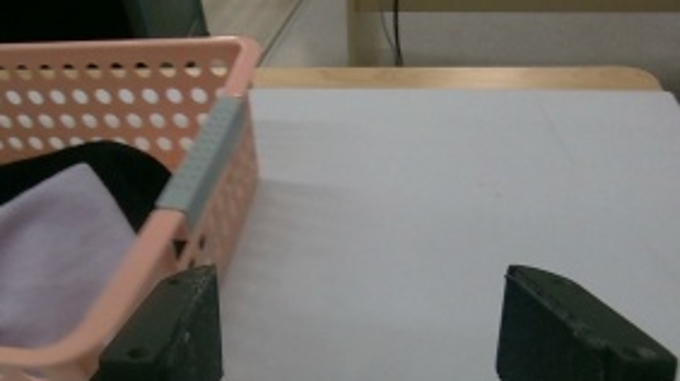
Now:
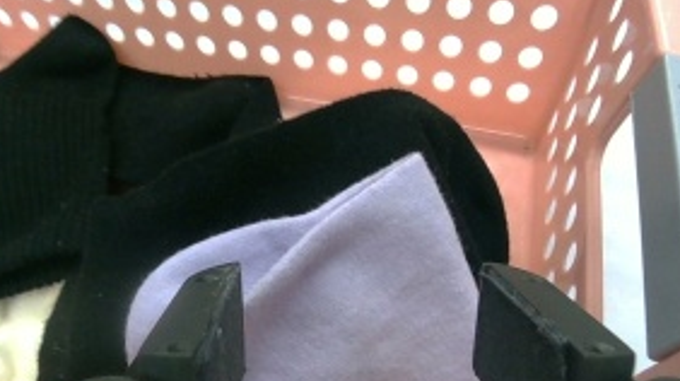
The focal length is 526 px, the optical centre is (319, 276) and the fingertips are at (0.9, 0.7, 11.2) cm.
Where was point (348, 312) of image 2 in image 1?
[44, 251]
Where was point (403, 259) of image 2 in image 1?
[79, 220]
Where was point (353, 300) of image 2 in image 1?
[47, 244]
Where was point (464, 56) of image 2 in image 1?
[168, 126]
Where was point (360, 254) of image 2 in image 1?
[47, 218]
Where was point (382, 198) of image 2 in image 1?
[56, 187]
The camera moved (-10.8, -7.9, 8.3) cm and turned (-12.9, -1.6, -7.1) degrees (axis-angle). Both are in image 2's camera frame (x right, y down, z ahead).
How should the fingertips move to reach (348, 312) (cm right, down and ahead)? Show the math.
Same point in image 1: (44, 251)
Lens distortion: small
With the camera's turn undone = (44, 251) rotated by (12.9, 1.6, 7.1) degrees = (64, 96)
Parallax in x = 64 - 348 = -284 px
Pixels from centre = 64 - 319 = -255 px
Depth = (focal length · move right - pixels from centre · move ahead) / parallax = (526 · (-10.8) - (-255) · 8.3) / (-284) = (-5680.8 - (-2116.5)) / (-284) = -3564.3 / (-284) = 12.6 cm
Right of the camera = (x - centre x) · depth / focal length = (348 - 319) · 12.6 / 526 = 0.7 cm
Down from the camera = (y - centre y) · depth / focal length = (312 - 276) · 12.6 / 526 = 0.9 cm
From the fingertips = (right, down, depth) - fingertips = (0.7, 0.9, 12.6) - (0.9, 0.7, 11.2) = (-0.2, 0.2, 1.4) cm
Between the fingers? maybe
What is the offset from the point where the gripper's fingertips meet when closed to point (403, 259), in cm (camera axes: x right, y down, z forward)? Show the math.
Same point in image 1: (79, 220)
Lens distortion: small
With the camera's turn undone = (79, 220) rotated by (12.9, 1.6, 7.1) degrees = (100, 66)
Parallax in x = 100 - 403 = -303 px
Pixels from centre = 100 - 319 = -219 px
Depth = (focal length · move right - pixels from centre · move ahead) / parallax = (526 · (-10.8) - (-219) · 8.3) / (-303) = (-5680.8 - (-1817.7)) / (-303) = -3863.1 / (-303) = 12.7 cm
Right of the camera = (x - centre x) · depth / focal length = (403 - 319) · 12.7 / 526 = 2.0 cm
Down from the camera = (y - centre y) · depth / focal length = (259 - 276) · 12.7 / 526 = -0.4 cm
From the fingertips = (right, down, depth) - fingertips = (2.0, -0.4, 12.7) - (0.9, 0.7, 11.2) = (1.1, -1.1, 1.5) cm
Between the fingers? no
